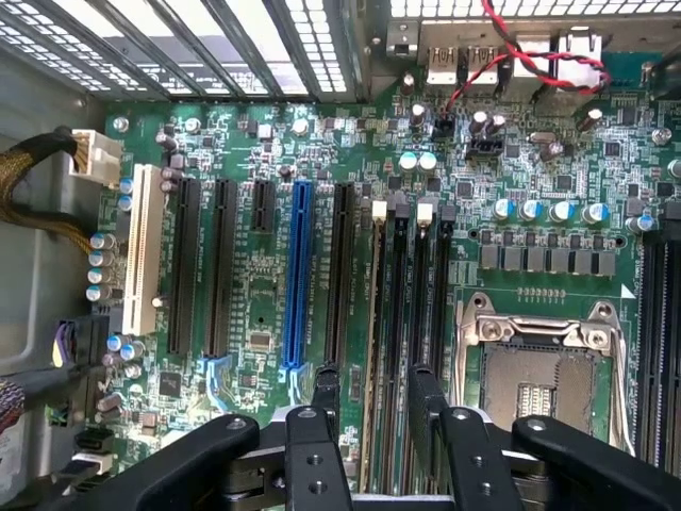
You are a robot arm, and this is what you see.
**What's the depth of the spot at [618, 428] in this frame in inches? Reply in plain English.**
Judging by eye, the spot at [618, 428] is 7.4 inches from the camera.

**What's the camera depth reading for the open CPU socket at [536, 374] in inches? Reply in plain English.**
The image puts the open CPU socket at [536, 374] at a depth of 7.6 inches.

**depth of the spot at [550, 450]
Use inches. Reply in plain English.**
The distance between the lens and the spot at [550, 450] is 3.5 inches.

